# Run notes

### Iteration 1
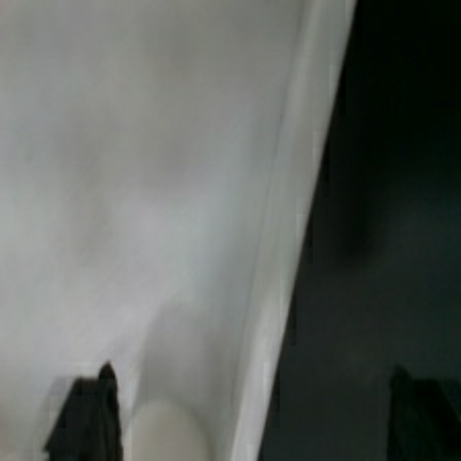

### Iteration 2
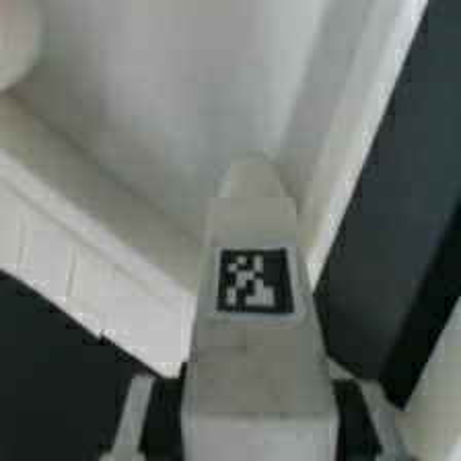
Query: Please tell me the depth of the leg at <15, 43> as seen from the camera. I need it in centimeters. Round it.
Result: 13 centimeters
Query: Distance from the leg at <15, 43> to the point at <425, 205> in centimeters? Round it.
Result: 18 centimeters
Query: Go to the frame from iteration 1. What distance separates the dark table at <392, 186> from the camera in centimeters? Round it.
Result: 10 centimeters
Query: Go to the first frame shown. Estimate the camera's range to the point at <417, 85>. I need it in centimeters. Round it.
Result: 9 centimeters
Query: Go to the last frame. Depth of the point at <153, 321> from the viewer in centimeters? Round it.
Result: 13 centimeters
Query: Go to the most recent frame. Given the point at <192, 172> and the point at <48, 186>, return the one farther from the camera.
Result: The point at <192, 172>
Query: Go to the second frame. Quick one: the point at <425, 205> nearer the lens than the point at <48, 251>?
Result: No
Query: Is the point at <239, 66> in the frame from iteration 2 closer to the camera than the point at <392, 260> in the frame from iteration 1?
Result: No
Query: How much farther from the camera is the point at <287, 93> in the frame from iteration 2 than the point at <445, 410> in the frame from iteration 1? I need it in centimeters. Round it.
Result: 6 centimeters
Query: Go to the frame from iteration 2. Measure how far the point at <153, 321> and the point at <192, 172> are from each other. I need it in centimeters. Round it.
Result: 4 centimeters
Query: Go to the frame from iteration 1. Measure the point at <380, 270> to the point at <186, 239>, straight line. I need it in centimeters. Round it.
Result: 7 centimeters
